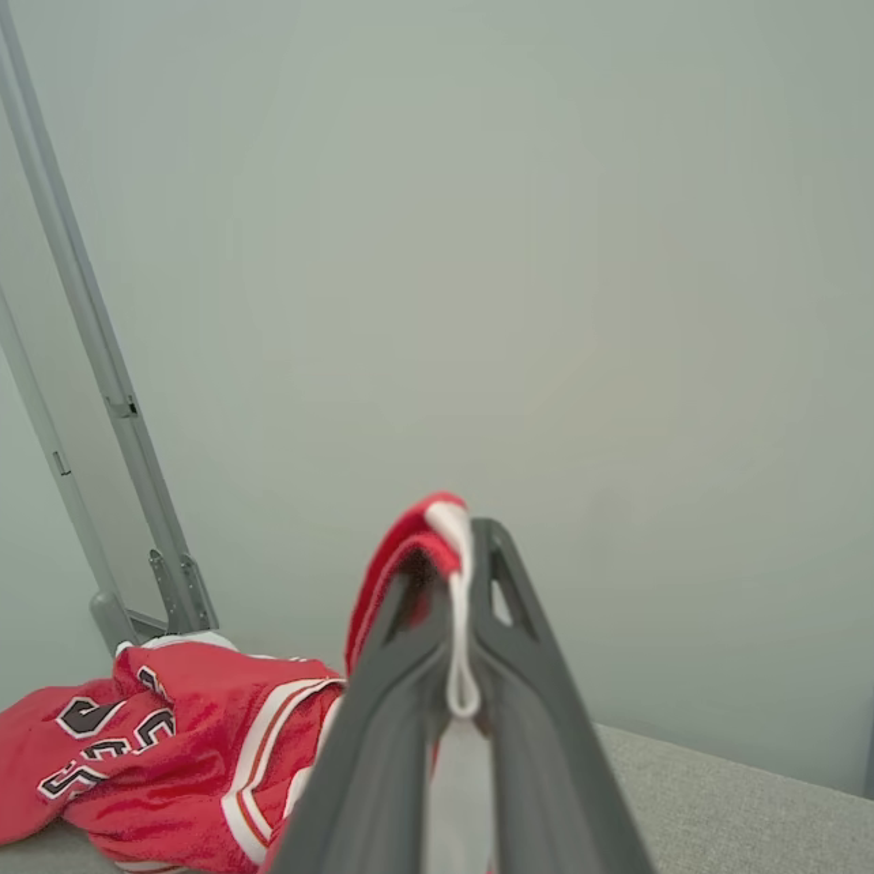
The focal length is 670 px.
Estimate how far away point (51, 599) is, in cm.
84.6
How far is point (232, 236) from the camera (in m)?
0.733
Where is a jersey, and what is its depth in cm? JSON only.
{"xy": [161, 753], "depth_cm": 36.1}
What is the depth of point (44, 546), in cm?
84.4
